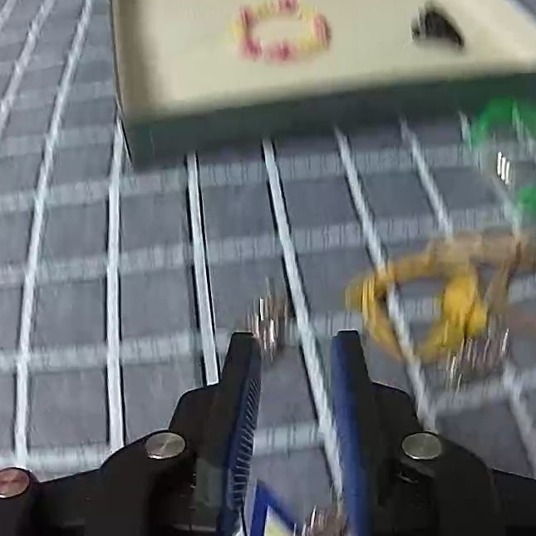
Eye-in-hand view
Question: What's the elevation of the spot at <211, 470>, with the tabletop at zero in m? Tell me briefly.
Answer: It's 0.106 m up.

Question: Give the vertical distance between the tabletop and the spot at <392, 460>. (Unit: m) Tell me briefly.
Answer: It's 0.104 m up.

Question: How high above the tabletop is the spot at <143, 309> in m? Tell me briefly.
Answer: Its height is 0.000 m.

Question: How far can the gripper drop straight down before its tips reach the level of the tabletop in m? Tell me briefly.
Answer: The drop is 0.062 m.

